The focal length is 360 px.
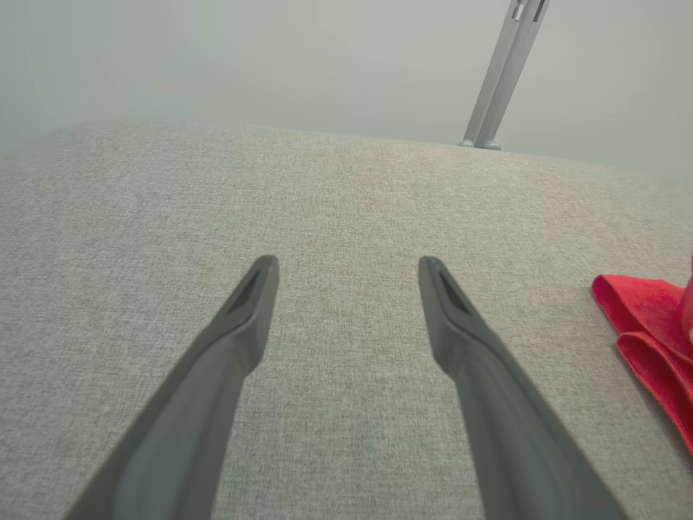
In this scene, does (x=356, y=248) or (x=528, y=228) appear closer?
(x=356, y=248)

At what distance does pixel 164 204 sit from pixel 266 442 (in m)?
0.169

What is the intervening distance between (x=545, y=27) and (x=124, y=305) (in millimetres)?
678

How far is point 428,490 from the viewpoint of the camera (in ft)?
0.439

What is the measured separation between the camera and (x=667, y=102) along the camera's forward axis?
648 millimetres

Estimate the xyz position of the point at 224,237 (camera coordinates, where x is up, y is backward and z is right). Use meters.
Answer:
(0.013, -0.213, -0.073)

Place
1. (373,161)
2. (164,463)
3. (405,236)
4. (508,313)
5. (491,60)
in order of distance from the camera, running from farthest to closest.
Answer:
1. (491,60)
2. (373,161)
3. (405,236)
4. (508,313)
5. (164,463)

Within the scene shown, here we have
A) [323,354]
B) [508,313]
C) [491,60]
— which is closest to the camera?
[323,354]

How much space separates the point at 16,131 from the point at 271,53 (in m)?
0.478

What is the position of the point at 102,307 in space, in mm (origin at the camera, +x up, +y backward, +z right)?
(-23, -170, -119)

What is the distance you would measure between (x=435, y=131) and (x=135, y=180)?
54.8 centimetres

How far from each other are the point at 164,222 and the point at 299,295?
103 millimetres

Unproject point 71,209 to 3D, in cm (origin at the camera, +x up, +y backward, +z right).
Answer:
(3.2, -22.1, -17.7)

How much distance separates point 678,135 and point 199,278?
0.965 meters

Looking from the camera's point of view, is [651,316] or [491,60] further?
[491,60]

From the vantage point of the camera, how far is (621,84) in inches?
24.19

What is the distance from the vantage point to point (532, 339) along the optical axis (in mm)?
187

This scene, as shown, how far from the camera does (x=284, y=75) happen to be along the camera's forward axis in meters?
0.563

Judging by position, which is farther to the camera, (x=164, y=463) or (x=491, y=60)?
(x=491, y=60)

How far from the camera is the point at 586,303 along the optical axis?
0.210 m

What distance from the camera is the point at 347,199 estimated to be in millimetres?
258

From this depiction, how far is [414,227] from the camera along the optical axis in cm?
24.2

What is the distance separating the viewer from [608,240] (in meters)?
0.260
